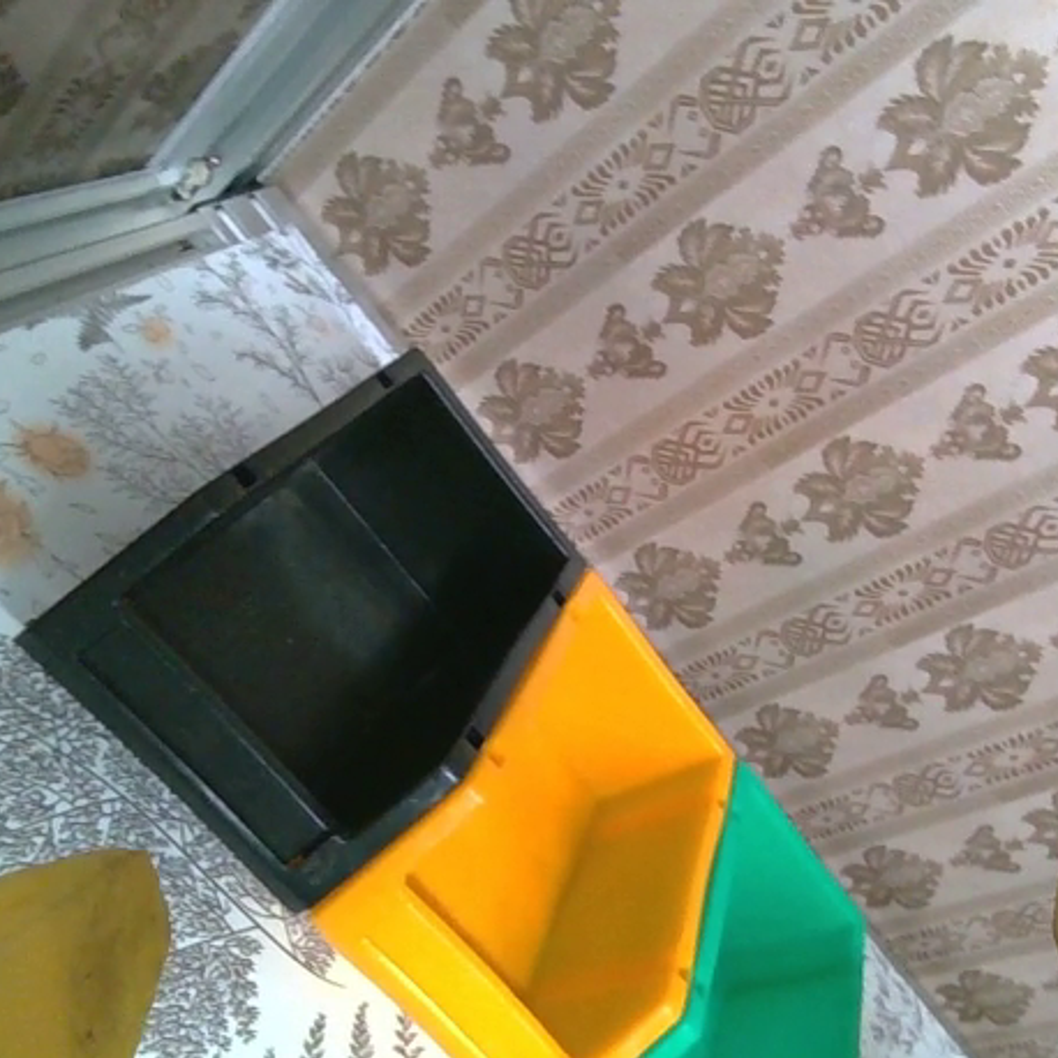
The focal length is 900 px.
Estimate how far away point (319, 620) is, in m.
0.375
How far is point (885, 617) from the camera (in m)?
0.548
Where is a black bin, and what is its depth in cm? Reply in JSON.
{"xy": [310, 645], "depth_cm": 36.6}
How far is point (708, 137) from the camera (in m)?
0.440
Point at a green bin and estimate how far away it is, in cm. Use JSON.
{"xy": [765, 1033], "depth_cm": 43.7}
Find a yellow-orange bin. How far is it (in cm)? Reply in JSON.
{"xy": [525, 922], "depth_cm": 38.9}
